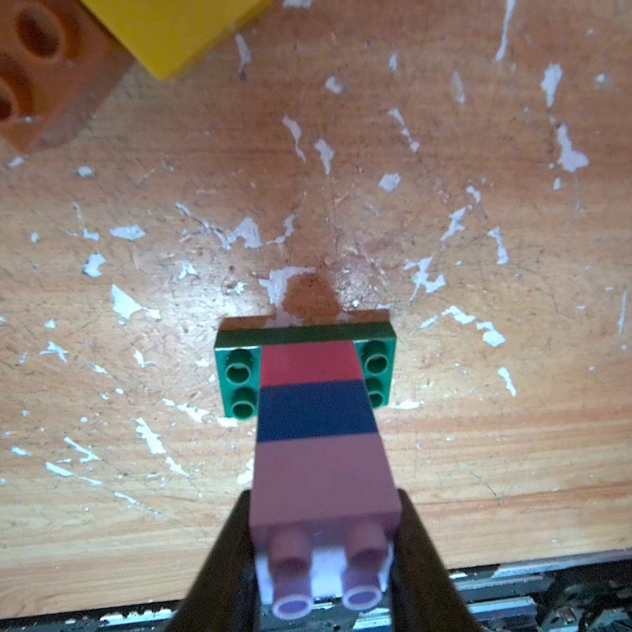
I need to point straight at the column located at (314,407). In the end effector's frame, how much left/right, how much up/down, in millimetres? 1 mm to the left and 22 mm up.
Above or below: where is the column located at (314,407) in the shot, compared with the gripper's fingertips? Above.
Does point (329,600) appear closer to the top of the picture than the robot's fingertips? No.
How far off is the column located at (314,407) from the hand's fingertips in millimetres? Approximately 25 mm.
